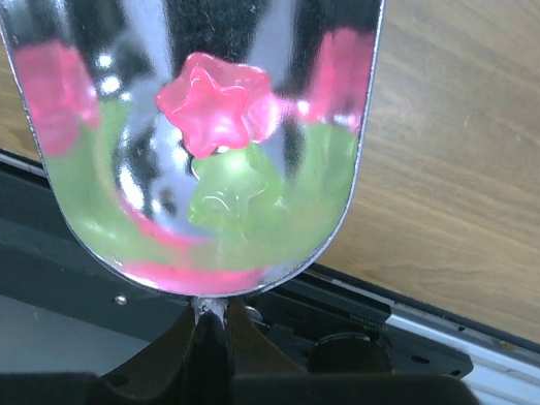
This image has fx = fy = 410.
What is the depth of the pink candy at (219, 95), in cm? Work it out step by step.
Actual size ≈ 2.2 cm
Edge pixels: (191, 55), (252, 142)
Size in the image = √((252 − 191)² + (142 − 55)²) = 106 px
Depth = focal length × actual size / size in the image = 410 × 2.2 / 106 = 8.5 cm
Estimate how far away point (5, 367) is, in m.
0.409
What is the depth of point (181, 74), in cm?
8.5
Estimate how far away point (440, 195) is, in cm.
23.7
